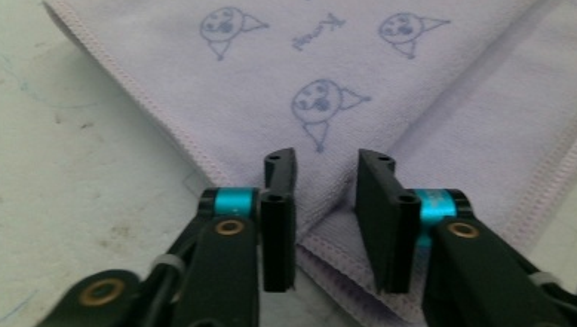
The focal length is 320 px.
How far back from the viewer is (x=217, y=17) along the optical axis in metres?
0.154

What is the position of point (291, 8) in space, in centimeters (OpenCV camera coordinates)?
(0.2, -7.6, 15.7)

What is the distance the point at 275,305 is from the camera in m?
0.104

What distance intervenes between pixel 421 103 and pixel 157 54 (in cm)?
11.4

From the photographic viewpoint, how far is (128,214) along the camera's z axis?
0.399 ft

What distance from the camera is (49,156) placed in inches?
5.33

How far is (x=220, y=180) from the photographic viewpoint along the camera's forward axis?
0.333 ft

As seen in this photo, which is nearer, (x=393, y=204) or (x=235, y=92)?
(x=393, y=204)

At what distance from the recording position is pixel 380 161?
9.2cm

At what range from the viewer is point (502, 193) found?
0.333 ft

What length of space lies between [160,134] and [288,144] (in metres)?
0.055

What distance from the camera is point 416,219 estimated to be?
0.072 m

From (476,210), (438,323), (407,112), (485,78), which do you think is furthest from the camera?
(485,78)

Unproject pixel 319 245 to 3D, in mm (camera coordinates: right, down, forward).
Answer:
(9, 24, 93)

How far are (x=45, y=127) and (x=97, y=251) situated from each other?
2.66 inches

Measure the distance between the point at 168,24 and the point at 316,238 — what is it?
0.405 ft

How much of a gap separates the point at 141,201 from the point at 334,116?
0.080 meters

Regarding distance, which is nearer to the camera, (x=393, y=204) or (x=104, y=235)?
(x=393, y=204)

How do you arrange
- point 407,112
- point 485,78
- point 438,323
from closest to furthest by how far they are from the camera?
point 438,323 → point 407,112 → point 485,78

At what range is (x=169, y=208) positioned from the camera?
122mm

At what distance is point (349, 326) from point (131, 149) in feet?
0.353

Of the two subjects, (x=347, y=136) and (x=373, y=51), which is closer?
(x=347, y=136)

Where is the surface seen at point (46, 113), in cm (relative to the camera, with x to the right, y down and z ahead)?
(-10.9, -2.3, 14.7)
